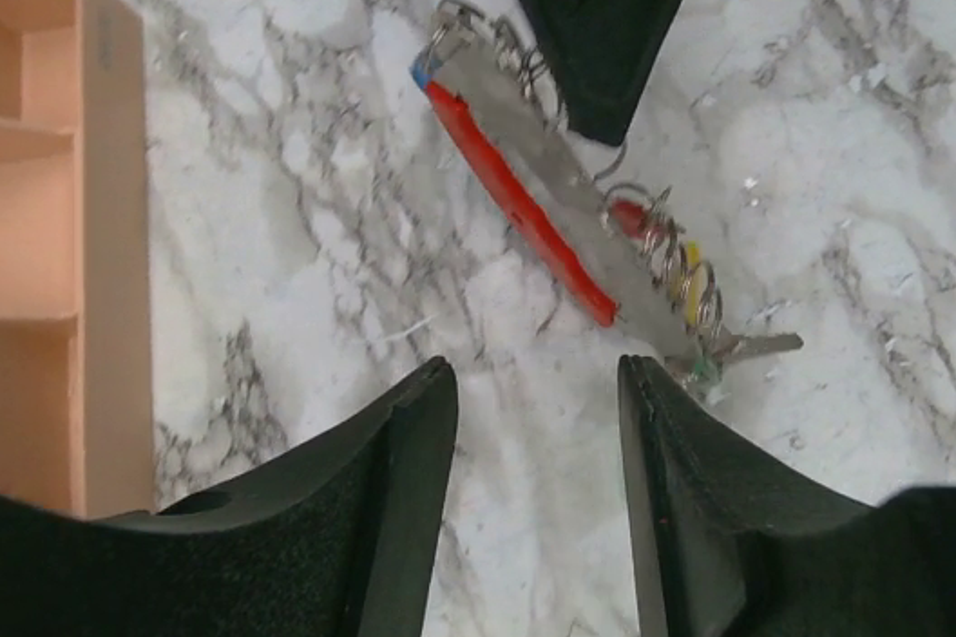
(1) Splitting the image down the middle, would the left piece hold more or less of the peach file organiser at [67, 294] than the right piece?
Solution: More.
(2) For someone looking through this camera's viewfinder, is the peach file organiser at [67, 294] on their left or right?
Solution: Left.
